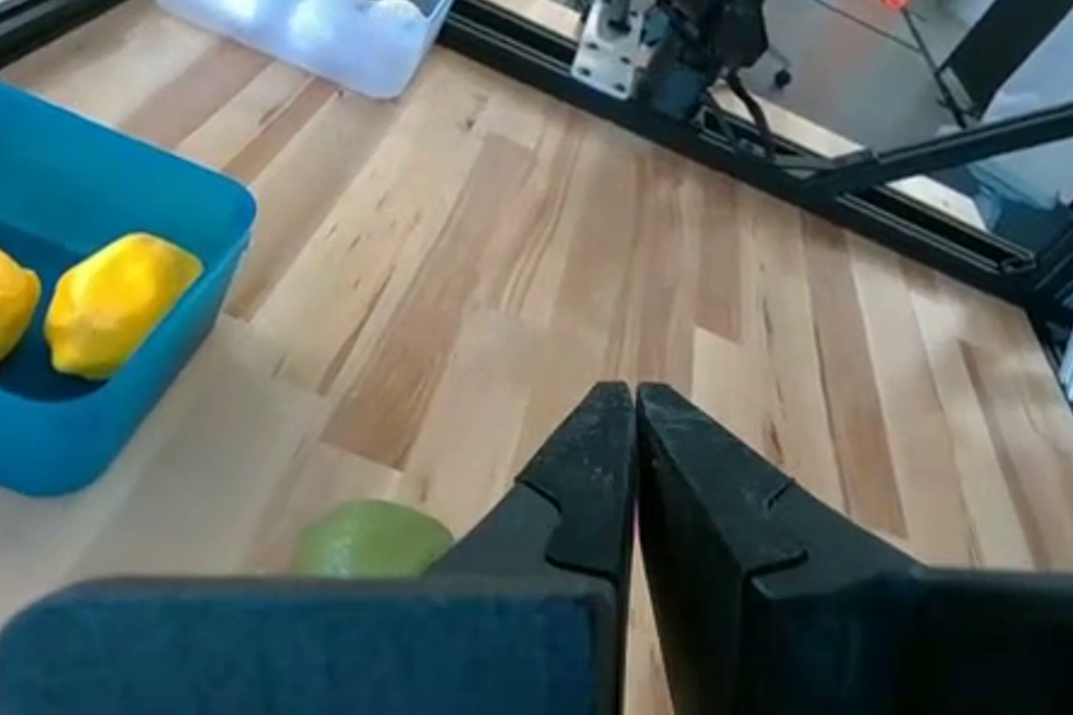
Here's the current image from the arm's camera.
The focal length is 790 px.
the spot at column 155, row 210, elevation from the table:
0.041 meters
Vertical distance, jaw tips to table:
0.210 meters
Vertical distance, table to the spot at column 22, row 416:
0.057 meters
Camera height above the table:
0.288 meters
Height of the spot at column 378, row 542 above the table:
0.040 meters
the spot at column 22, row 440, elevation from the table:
0.041 meters
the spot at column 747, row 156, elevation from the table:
0.020 meters
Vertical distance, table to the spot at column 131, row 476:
0.000 meters
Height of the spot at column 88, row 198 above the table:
0.033 meters
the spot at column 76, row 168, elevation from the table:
0.045 meters
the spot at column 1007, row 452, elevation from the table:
0.000 meters
